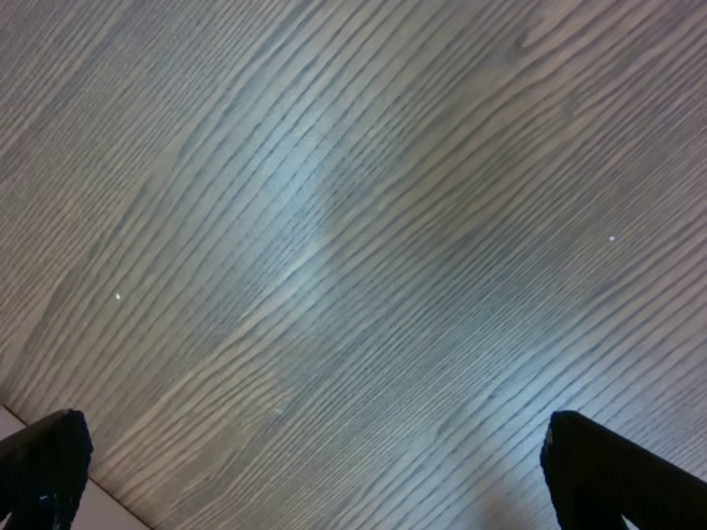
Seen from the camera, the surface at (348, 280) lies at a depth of 13.8 in.
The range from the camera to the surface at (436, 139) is 13.0 in.
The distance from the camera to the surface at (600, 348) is 14.1 in.
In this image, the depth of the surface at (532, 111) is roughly 12.8 in.
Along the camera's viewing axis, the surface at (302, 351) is 14.2 in out.
